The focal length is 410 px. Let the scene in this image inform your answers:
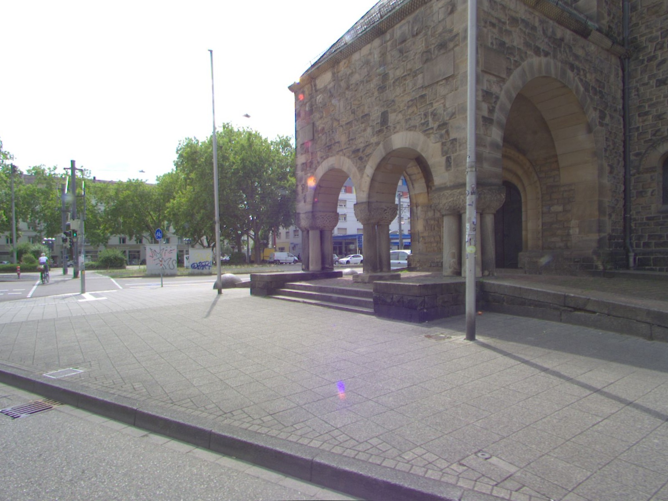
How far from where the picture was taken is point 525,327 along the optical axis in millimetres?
6730

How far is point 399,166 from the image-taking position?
10937mm

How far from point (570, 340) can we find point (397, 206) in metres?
6.21

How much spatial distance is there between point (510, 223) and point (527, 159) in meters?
2.37

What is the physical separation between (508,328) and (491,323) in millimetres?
402

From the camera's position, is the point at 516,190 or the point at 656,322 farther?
the point at 516,190

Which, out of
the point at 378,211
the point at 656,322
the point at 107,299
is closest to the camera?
the point at 656,322

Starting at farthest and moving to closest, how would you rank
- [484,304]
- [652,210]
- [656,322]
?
[652,210] → [484,304] → [656,322]

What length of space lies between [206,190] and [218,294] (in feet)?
149

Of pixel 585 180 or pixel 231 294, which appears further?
pixel 231 294

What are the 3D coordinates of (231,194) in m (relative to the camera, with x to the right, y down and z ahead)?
(-17.30, -9.09, 68.58)

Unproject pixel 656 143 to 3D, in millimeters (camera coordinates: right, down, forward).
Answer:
(8938, -2843, 11737)

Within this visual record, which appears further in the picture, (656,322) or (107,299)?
(107,299)

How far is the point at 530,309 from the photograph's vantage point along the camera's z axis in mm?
7374

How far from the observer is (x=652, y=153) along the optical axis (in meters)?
11.8

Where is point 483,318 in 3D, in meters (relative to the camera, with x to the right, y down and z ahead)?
(2.72, 1.19, 7.56)

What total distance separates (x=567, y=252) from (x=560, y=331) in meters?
6.55

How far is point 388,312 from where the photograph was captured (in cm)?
776

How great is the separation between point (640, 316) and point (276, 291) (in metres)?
8.75

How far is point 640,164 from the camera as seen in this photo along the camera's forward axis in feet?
39.6

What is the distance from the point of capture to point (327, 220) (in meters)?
13.4

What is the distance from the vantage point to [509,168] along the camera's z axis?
45.4 ft

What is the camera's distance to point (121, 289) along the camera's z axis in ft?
61.3
